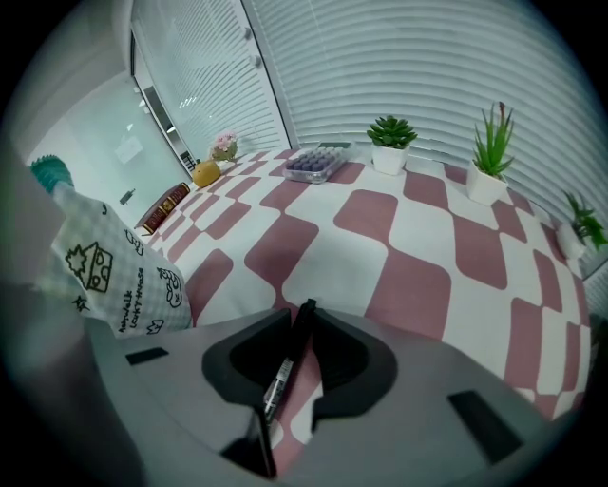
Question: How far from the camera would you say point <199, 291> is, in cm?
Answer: 14.7

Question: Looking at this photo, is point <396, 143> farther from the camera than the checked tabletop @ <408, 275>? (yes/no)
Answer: Yes

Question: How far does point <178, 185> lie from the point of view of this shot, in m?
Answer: 0.408

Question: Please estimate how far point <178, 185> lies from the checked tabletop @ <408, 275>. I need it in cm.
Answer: 67.9

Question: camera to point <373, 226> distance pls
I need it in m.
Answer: 0.145

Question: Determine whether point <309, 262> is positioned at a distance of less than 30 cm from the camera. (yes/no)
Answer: Yes

